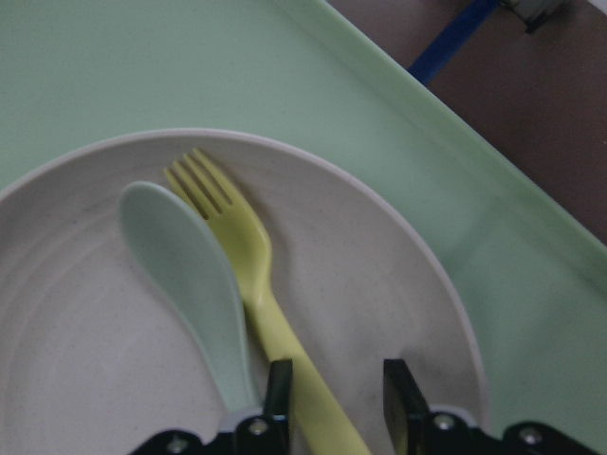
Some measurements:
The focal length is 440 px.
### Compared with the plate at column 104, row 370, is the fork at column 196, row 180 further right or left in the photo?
right

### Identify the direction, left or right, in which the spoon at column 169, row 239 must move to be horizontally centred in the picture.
right

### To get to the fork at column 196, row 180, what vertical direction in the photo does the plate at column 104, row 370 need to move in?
up

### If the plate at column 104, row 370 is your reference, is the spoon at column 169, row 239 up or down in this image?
up

